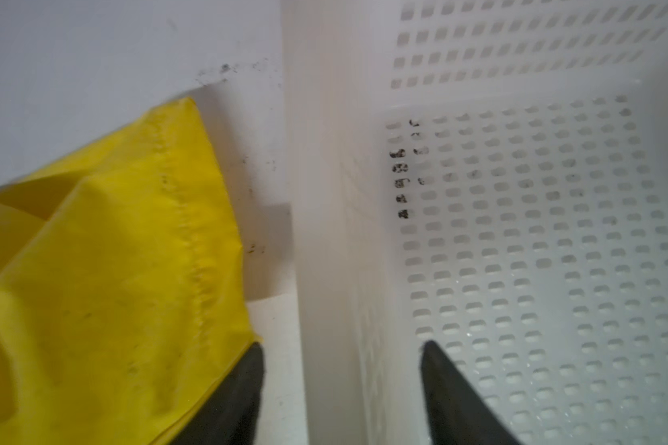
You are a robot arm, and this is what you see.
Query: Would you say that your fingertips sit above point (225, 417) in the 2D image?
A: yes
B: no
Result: A
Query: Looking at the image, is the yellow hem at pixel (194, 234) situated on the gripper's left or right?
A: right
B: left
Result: B
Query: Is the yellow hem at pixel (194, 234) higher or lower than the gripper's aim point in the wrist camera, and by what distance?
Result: 0.010 m up
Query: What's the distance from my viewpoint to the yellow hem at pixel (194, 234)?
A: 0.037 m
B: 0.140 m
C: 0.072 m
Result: B
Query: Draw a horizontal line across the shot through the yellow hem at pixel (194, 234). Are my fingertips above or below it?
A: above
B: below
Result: B
